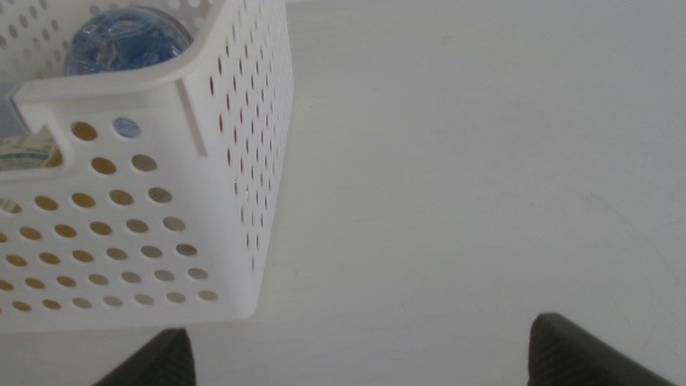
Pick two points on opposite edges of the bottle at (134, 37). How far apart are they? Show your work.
Real size ~ 6.8 cm
Edge pixels: (71, 45), (187, 31)
Apparent size = sqrt((187 - 71)**2 + (45 - 31)**2) = 117 px
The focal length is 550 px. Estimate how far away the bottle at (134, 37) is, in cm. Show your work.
Distance = focal length * real size / apparent size = 550 * 6.8 / 117 = 32.0 cm
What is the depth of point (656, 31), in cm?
45.7
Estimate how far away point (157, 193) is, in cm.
21.1
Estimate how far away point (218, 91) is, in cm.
20.8
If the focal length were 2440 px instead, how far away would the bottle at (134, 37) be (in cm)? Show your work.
Distance = focal length * real size / apparent size = 2440 * 6.8 / 117 = 141.8 cm
